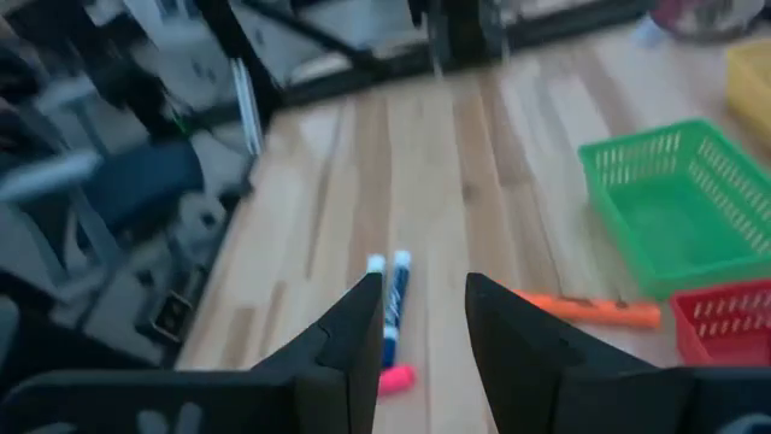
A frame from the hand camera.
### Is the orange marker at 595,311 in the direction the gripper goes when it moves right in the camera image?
yes

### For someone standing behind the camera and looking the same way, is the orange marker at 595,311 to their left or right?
right

